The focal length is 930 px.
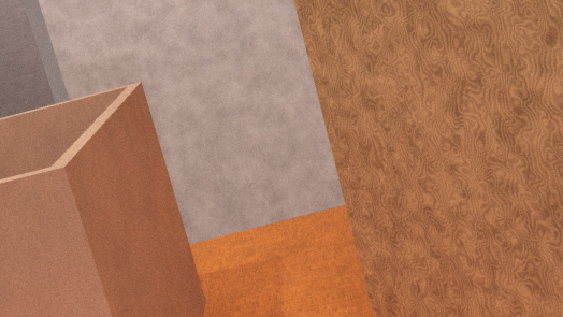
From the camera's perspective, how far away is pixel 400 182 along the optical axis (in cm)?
63.3

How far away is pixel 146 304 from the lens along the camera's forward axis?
0.661 meters

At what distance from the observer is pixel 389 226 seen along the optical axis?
0.662m

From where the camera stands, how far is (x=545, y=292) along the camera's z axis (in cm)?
55.2

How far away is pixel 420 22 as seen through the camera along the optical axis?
55.9 cm

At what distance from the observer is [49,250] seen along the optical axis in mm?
560
